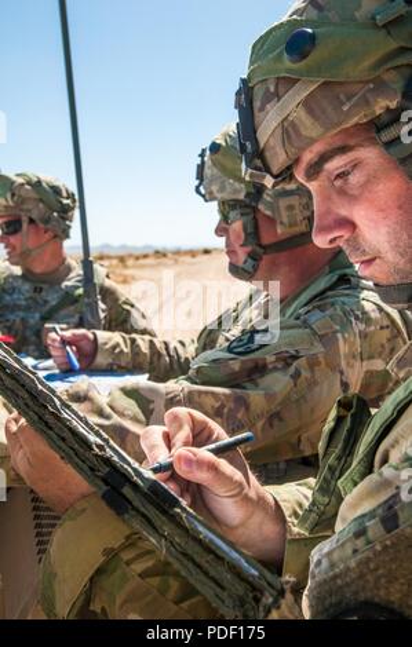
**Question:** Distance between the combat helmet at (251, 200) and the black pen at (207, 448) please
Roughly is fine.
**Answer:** 0.7 m

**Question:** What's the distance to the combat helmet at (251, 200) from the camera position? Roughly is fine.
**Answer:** 1.9 m

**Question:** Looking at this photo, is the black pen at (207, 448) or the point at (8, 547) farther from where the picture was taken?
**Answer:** The point at (8, 547)

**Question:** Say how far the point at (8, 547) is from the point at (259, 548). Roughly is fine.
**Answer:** 0.4 m

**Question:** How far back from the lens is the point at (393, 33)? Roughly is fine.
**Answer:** 1.2 m

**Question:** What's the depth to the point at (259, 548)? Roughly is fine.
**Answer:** 1.3 m

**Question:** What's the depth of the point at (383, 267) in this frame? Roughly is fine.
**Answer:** 1.2 m

